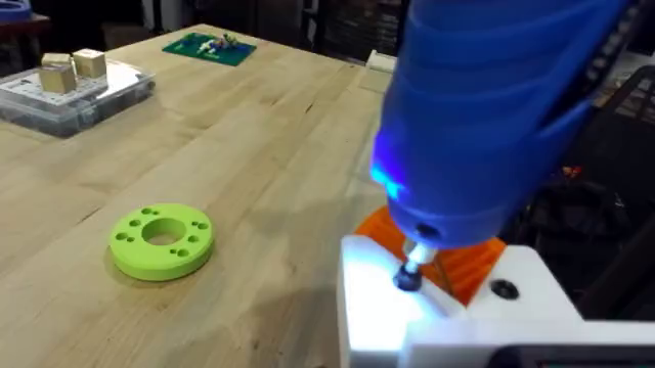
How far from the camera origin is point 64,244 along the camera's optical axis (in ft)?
1.110

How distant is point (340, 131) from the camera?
623 mm

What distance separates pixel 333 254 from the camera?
0.388 metres

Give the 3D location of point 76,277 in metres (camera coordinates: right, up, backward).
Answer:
(-0.209, -0.075, -0.313)

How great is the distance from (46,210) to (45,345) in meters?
0.158

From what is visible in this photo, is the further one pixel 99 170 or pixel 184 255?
pixel 99 170

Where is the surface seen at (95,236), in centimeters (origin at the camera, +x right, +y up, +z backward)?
(-21.6, -4.6, -35.2)

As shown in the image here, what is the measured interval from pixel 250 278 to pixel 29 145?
1.091 ft

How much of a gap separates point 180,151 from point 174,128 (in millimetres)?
66

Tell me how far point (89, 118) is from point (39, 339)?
0.320m

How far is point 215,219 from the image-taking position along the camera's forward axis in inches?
15.75

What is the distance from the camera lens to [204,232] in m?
0.354

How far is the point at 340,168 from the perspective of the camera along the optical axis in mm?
529

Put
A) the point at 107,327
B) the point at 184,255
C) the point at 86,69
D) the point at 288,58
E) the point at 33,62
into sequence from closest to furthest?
the point at 107,327, the point at 184,255, the point at 86,69, the point at 288,58, the point at 33,62

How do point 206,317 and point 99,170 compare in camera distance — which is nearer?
point 206,317

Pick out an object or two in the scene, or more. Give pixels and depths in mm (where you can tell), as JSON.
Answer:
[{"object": "dark screw", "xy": [410, 276]}, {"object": "green board", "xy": [209, 46], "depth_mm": 839}, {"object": "white holder", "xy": [449, 317]}]

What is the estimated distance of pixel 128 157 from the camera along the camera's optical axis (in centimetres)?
46.2

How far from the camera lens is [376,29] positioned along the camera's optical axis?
6.057 ft
